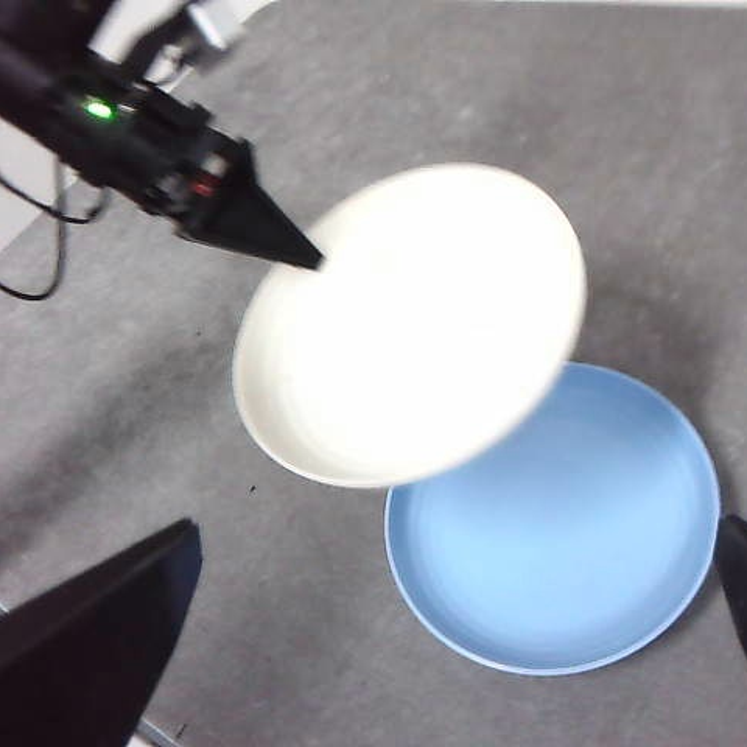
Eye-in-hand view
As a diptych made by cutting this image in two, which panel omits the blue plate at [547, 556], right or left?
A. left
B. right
A
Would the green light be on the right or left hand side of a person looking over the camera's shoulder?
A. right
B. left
B
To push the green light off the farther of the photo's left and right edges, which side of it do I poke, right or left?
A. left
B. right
A
